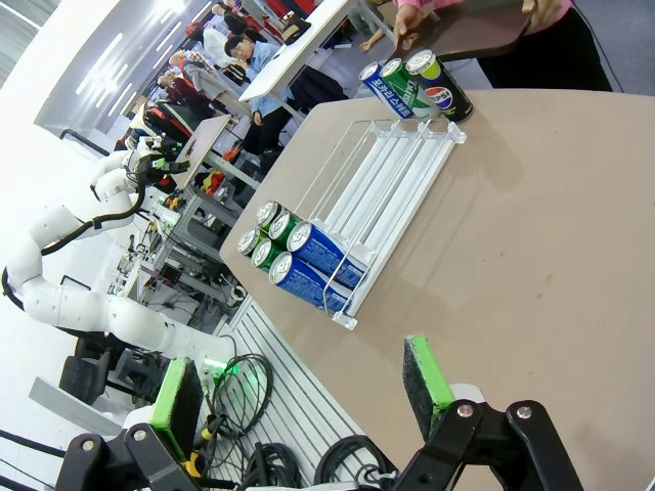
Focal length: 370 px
The green can seen at (405, 86) and the blue can seen at (290, 273) sit about 14.8 in from each other.
The longest measurement of the blue can seen at (290, 273) is around 5.1 in.
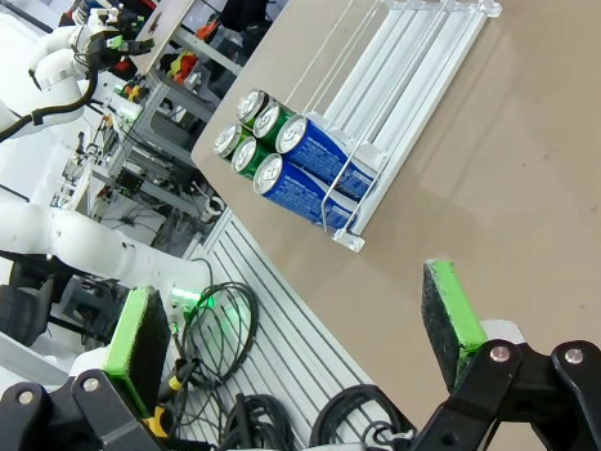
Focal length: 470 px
The green can seen at (251, 152) and the blue can seen at (282, 183) sit about 2.8 in from each other.
